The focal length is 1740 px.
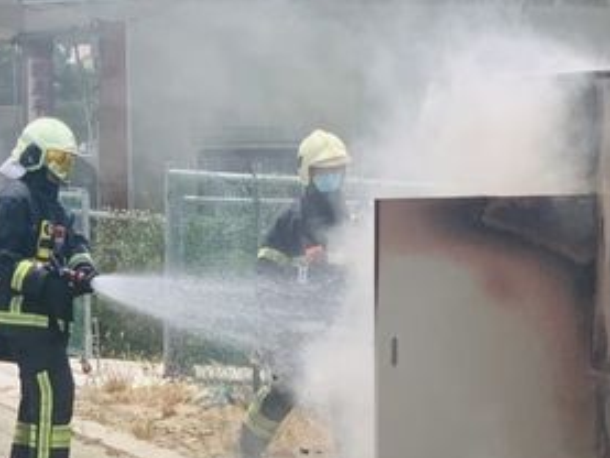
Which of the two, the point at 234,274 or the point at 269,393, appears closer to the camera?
the point at 269,393

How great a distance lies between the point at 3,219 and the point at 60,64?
14.5 metres

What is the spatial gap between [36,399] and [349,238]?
1717 mm

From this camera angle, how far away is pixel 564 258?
6811 millimetres

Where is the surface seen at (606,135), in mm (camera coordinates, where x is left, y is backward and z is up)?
(-1184, -6794, 367)

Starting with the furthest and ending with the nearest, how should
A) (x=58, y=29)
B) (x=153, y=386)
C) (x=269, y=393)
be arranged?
(x=58, y=29)
(x=153, y=386)
(x=269, y=393)

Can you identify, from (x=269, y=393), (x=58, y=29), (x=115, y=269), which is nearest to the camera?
(x=269, y=393)

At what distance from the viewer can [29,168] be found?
784 centimetres

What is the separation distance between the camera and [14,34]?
83.4 ft

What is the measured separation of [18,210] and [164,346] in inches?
182

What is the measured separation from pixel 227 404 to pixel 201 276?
5.35ft

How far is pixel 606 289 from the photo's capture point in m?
6.77

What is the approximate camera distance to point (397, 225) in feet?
21.3

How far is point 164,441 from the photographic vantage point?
9.74m

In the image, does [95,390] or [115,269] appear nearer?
[95,390]

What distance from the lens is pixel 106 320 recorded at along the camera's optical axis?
14.0 metres

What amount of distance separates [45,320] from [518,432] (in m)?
2.32

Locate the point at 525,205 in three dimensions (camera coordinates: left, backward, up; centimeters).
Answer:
(-86, -677, 9)

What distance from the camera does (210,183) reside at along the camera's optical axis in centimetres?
1528

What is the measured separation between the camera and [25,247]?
779 centimetres

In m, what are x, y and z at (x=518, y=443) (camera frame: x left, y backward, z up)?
(-0.82, -6.70, -0.83)

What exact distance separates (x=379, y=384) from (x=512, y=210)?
863mm

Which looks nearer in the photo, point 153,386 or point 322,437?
point 322,437
